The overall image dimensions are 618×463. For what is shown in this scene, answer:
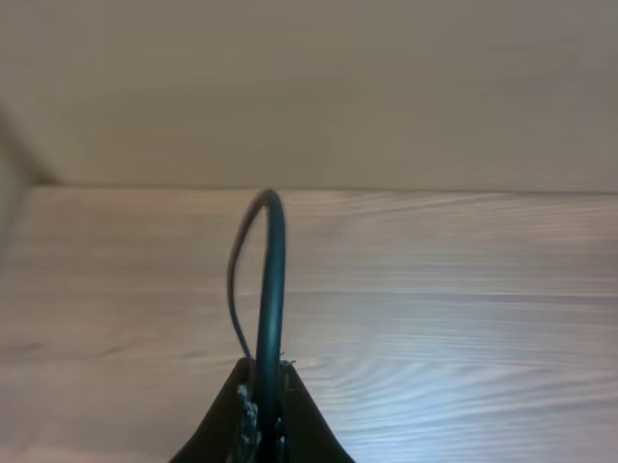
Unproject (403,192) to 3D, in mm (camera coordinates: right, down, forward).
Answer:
(141, -60, 651)

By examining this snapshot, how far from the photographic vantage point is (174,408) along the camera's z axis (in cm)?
48.8

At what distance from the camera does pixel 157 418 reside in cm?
48.2

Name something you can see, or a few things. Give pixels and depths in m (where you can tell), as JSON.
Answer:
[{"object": "single cable", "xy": [269, 278]}, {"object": "wall", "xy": [374, 77], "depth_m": 0.478}]

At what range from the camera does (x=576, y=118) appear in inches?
20.87

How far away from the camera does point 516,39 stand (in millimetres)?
437

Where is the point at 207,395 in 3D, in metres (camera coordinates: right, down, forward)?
(-0.123, 0.199, 0.497)

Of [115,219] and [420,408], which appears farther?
[115,219]

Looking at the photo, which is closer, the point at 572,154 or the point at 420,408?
the point at 420,408

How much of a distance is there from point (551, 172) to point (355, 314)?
342mm

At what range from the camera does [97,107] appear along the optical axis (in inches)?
20.19

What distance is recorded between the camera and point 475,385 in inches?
20.23

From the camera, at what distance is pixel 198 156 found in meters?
0.59

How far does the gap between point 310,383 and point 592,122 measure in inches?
18.29

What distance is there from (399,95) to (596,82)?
20.8 cm

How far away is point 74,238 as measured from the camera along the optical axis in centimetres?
59.9

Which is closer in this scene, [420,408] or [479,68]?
[479,68]

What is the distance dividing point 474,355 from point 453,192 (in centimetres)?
24.4
